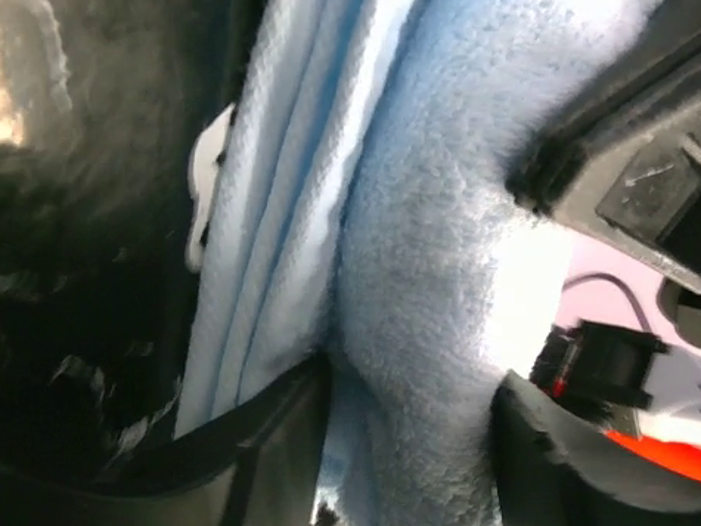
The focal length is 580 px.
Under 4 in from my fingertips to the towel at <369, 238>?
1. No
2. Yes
2
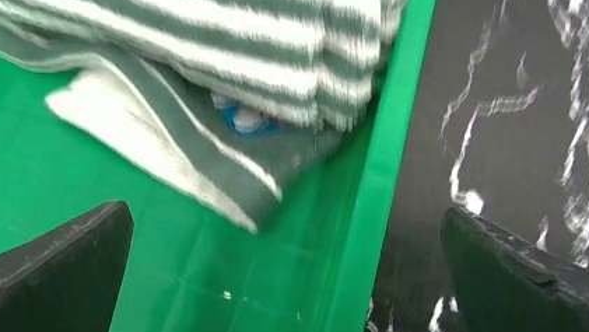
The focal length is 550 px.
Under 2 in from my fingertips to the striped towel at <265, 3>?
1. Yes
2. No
2
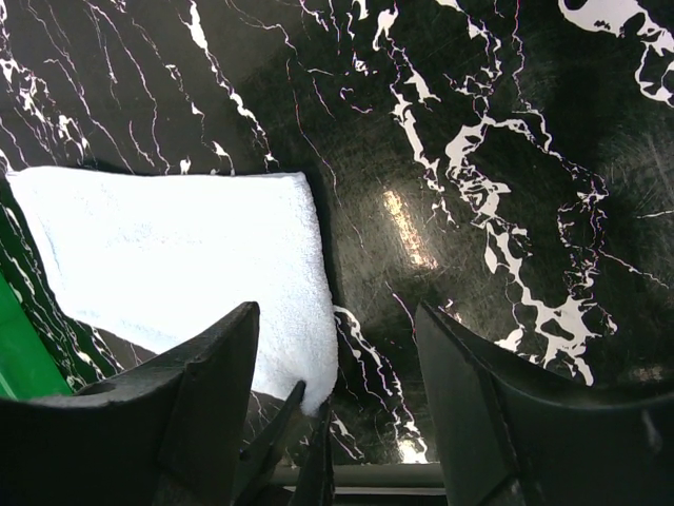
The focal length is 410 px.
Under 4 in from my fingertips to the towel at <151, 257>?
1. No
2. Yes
1
